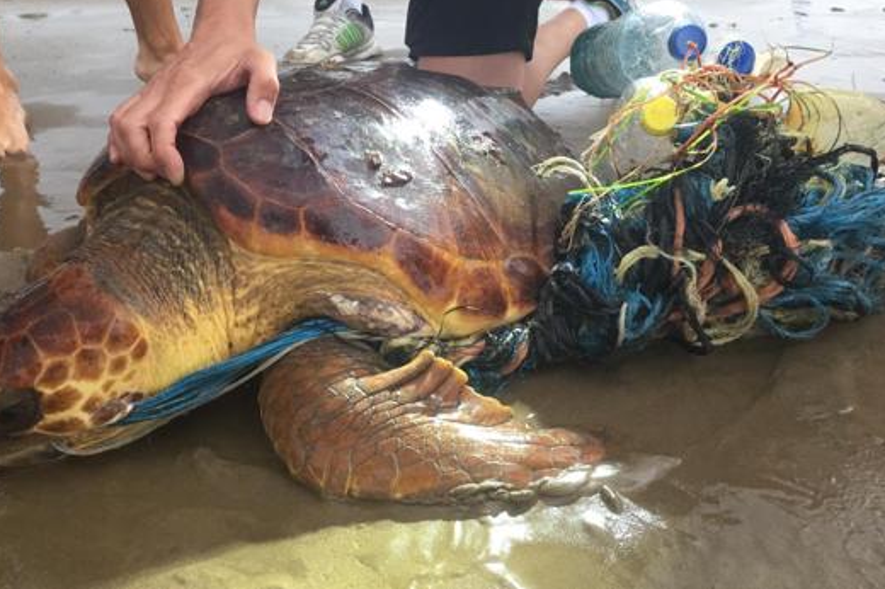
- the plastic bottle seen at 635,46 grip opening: 10 cm
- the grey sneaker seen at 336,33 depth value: 236 cm
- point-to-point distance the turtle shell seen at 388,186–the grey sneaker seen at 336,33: 108 cm
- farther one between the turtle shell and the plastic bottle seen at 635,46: the plastic bottle
